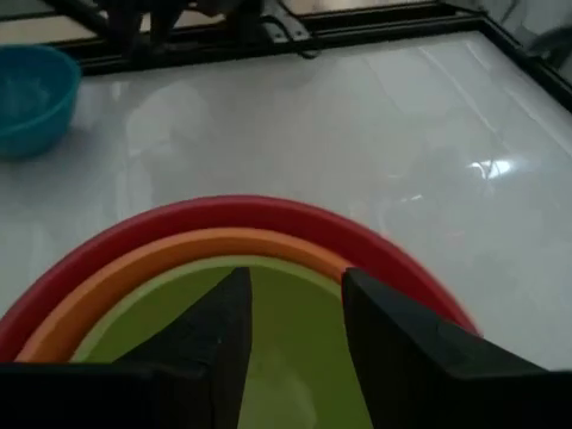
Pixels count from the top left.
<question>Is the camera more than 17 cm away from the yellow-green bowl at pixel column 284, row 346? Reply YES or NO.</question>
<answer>YES</answer>
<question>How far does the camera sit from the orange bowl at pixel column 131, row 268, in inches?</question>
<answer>Roughly 8.8 in from the viewpoint.</answer>
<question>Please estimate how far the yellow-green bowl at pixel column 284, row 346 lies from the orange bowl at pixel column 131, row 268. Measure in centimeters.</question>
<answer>I'd say 11.0 cm.</answer>
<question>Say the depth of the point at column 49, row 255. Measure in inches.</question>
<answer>Around 13.0 in.</answer>
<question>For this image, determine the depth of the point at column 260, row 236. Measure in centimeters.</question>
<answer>About 24.3 cm from the camera.</answer>
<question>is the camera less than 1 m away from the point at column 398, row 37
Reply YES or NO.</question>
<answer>YES</answer>
